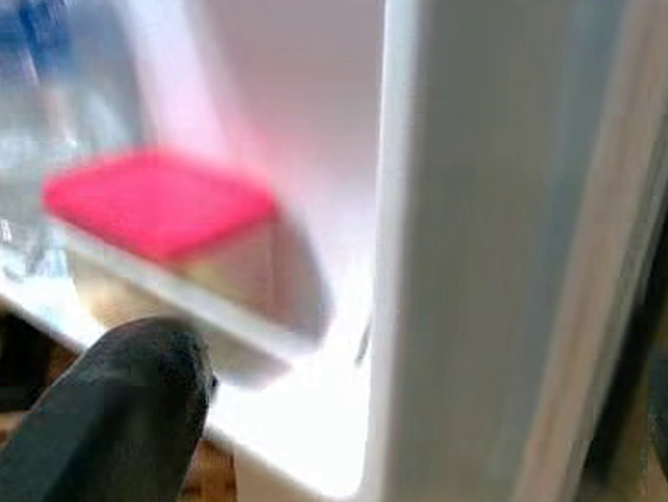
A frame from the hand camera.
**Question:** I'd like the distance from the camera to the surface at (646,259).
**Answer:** ~187 mm.

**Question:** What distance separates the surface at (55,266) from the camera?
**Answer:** ~314 mm.

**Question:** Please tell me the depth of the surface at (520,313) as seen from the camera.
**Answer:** ~192 mm.

